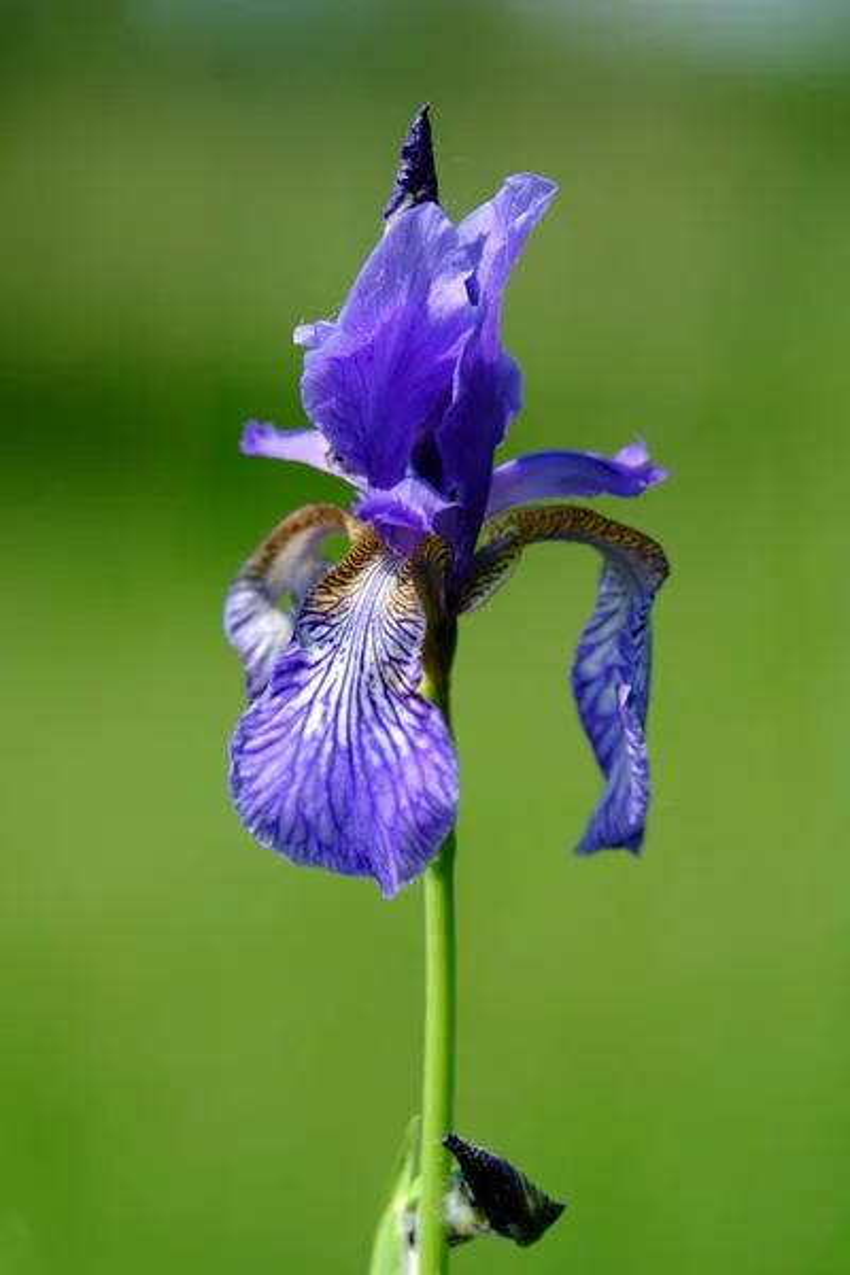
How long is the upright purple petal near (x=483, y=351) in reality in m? 0.049 m.
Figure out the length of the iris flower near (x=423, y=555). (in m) 0.096 m.
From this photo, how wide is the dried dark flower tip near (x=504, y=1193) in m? 0.007 m.
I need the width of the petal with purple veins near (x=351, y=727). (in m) 0.023 m.
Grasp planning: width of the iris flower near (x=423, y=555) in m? 0.048 m.
